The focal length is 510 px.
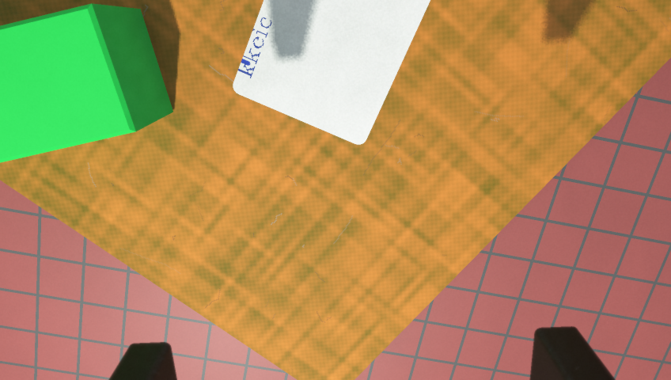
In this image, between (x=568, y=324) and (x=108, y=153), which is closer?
(x=108, y=153)

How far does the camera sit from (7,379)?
0.748ft

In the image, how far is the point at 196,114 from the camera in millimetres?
192

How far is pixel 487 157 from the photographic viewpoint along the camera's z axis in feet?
0.651

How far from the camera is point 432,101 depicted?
0.192 m

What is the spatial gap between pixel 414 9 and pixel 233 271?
0.125 metres

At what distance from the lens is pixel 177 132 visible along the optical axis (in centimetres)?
19.4

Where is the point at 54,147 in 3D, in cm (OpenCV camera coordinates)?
(-8.5, -1.3, 15.4)

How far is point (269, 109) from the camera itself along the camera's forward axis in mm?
192

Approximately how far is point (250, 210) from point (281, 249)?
0.021 meters

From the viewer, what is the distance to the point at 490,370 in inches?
9.04

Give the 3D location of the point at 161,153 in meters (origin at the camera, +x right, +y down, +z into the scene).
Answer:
(-0.067, -0.014, 0.197)

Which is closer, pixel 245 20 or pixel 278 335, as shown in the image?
pixel 245 20

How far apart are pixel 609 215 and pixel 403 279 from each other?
8.8 centimetres

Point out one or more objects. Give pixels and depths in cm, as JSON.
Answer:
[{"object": "card", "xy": [328, 59], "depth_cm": 18.6}, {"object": "block", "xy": [77, 79], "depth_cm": 14.8}]

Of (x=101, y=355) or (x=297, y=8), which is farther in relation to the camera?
(x=101, y=355)

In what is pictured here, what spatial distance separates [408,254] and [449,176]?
0.037 meters

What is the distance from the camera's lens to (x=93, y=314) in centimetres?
21.9
